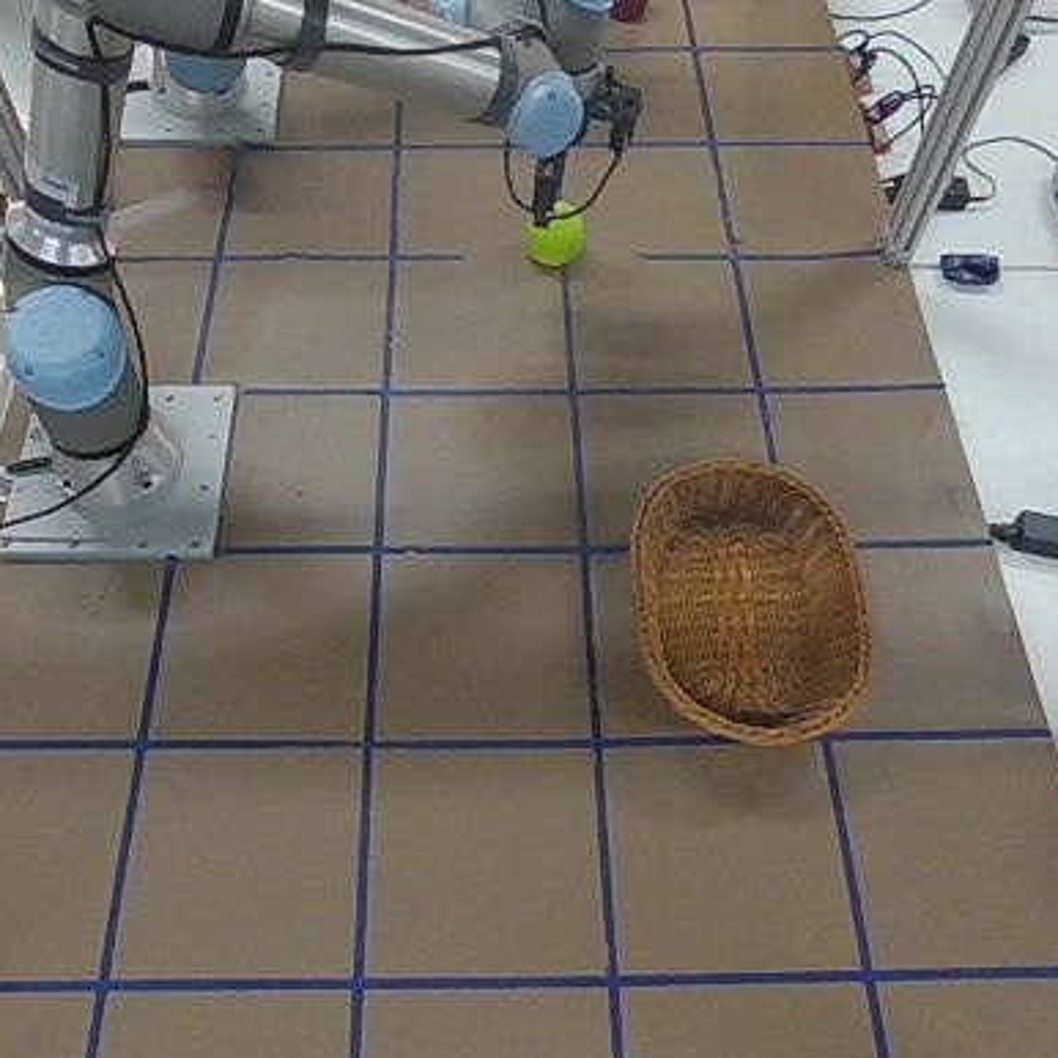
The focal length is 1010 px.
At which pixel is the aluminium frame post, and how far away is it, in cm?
(1001, 15), 110.3 cm
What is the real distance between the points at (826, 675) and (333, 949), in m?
0.57
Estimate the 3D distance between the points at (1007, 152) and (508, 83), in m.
1.11
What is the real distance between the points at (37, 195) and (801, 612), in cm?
91.4
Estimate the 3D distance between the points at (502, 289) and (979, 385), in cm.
67.2
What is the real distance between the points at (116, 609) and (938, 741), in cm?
90.6
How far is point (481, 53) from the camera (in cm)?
92.4
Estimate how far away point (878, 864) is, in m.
1.00
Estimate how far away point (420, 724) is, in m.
1.07
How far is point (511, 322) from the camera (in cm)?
135.9
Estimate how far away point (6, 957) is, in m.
0.96
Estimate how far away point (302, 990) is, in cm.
94.3
